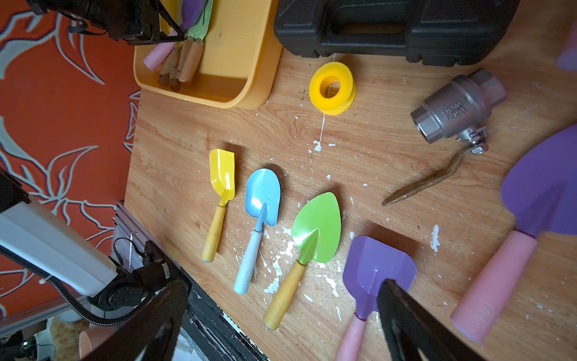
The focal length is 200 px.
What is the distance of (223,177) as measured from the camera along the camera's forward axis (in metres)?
0.39

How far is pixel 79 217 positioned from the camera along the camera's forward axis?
23.52 inches

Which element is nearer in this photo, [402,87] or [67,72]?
[402,87]

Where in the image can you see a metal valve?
[456, 106]

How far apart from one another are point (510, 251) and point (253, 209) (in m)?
0.31

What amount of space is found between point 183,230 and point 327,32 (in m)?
0.46

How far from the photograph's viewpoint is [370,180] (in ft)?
0.87

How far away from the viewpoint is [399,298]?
0.266 ft

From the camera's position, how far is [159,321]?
7.7 cm

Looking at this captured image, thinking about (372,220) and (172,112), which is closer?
(372,220)

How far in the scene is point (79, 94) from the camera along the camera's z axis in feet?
1.69

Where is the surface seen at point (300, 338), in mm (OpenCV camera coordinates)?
(28, 239, 319)

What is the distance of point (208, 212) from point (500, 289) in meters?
0.43

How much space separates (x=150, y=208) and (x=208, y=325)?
0.32 metres

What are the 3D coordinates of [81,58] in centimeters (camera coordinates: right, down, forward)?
(-49.6, -27.0, 49.8)

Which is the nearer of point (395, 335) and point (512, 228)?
point (395, 335)

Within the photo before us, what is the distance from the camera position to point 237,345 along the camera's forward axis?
391 mm

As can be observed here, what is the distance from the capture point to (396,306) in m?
0.08
